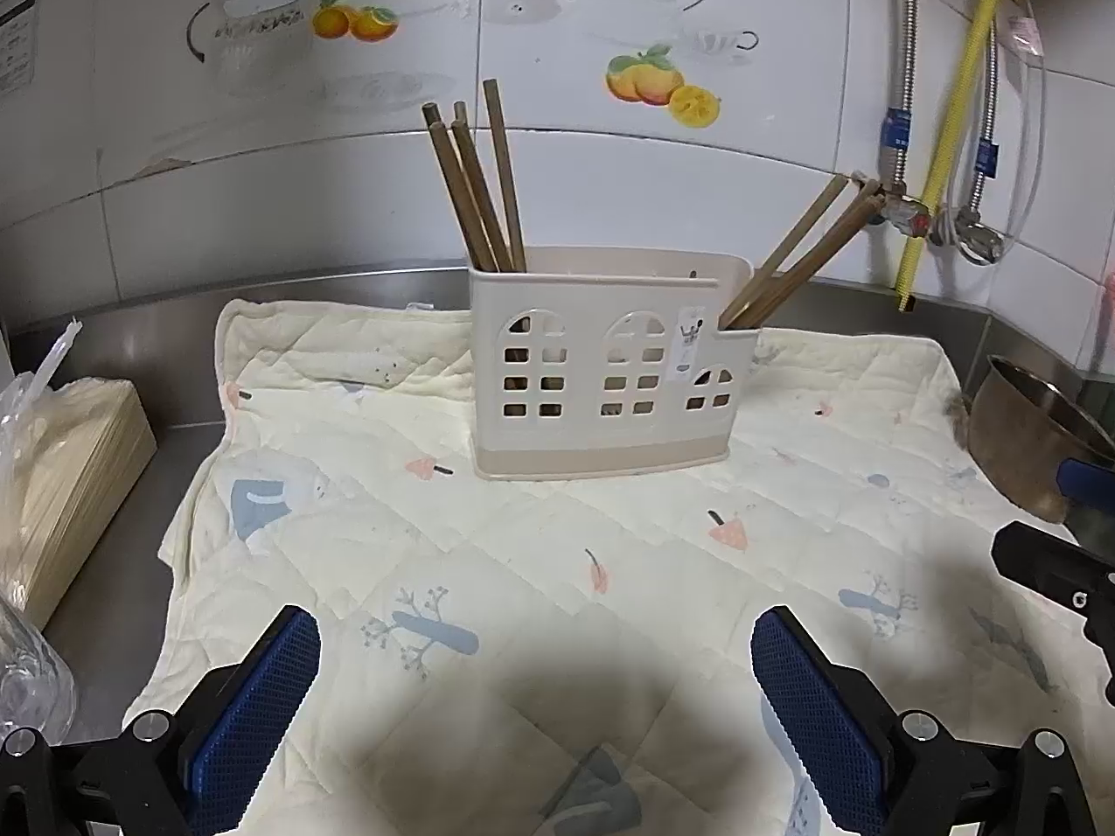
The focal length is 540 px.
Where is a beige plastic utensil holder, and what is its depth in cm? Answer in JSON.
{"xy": [605, 358], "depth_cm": 31.9}
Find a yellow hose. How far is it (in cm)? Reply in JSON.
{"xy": [945, 156], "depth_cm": 36.2}
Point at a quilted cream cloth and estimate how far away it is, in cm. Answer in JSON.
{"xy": [537, 799], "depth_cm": 19.1}
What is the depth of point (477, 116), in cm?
34.8
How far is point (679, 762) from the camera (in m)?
0.20
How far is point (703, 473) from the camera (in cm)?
37.9
